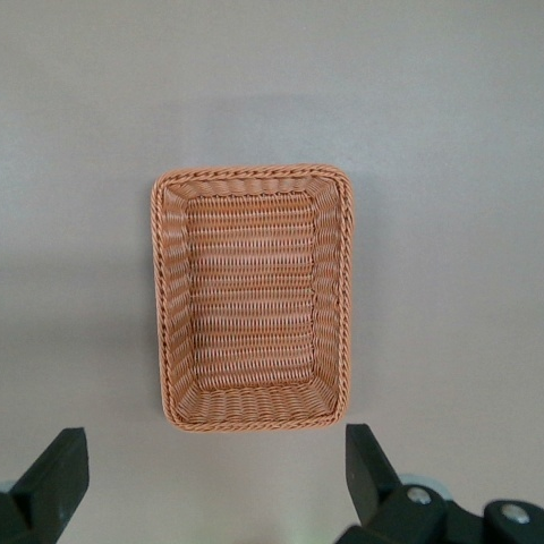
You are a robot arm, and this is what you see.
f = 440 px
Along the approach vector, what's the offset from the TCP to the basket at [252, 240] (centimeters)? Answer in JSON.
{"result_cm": 44.4}
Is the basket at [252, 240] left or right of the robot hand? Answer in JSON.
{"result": "right"}
